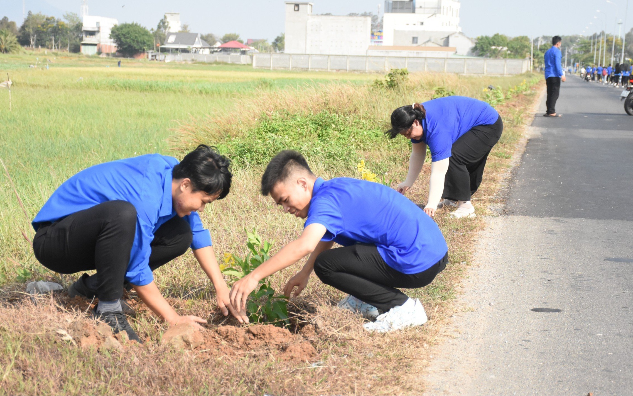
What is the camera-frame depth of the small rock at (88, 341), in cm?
286.5
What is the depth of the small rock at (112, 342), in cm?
287.7
